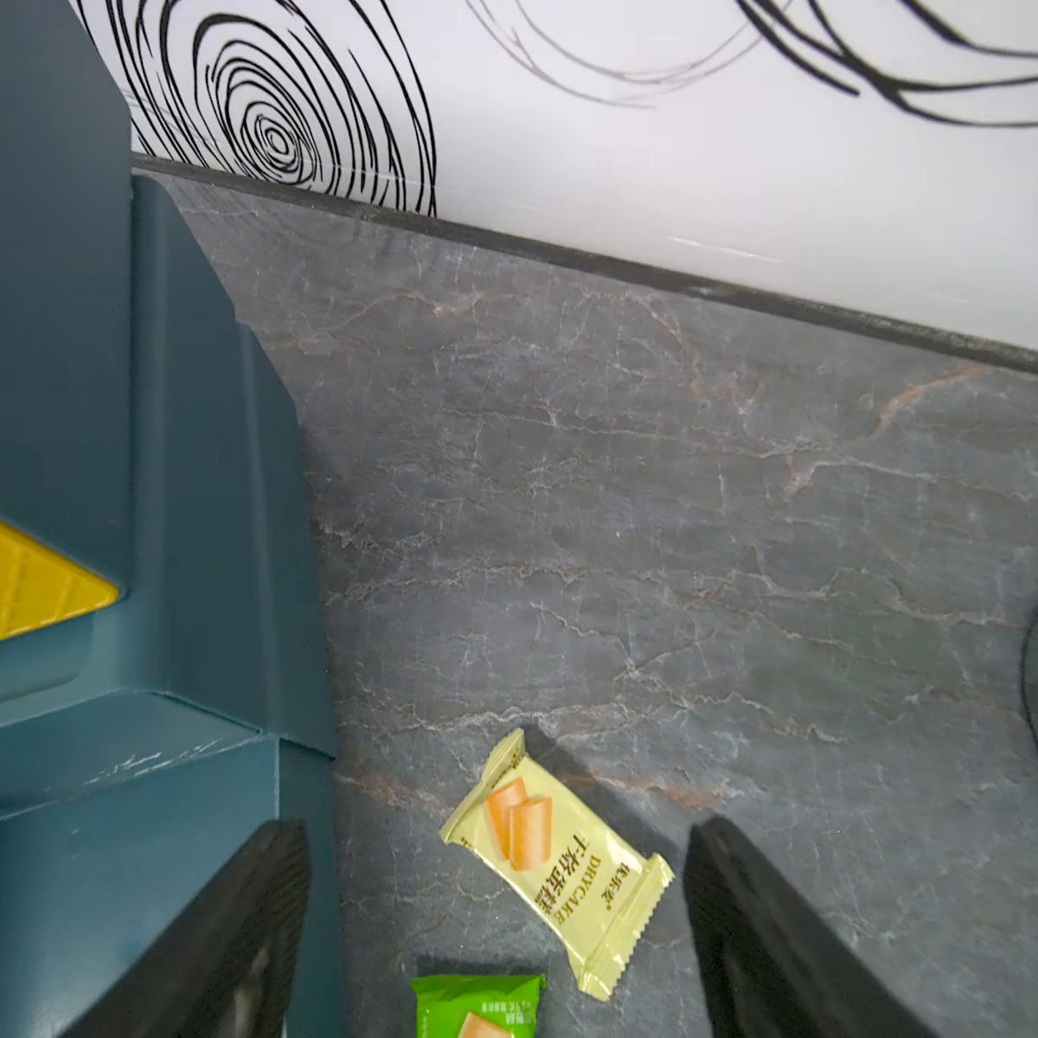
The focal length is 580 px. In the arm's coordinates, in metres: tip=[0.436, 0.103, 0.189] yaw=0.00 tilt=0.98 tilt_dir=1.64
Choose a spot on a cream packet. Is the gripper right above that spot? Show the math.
Cream packet: pixel (549, 859)
Where the gripper would land: (541, 861)
Error right in the image ≈ 0.003 m
Error up in the image ≈ 0.000 m
Image right, in the arm's axes = (cos(yaw), sin(yaw)) = (cos(0.00), sin(0.00)) = (1.000, 0.000)
Image up, in the arm's axes = (-sin(yaw), cos(yaw)) = (0.000, 1.000)
Move = error right * image right + error up * image up = 0.003 * (1.000, 0.000) + 0.000 * (0.000, 1.000) = (0.003, 0.000) m
Target = tip + move = (0.436, 0.103) + (0.003, 0.000) = (0.439, 0.103) m
Length of the move = sqrt(0.003^2 + 0.000^2) = 0.003 m
Lined up (within 0.02 m)? 0.003 < 0.02, so yes
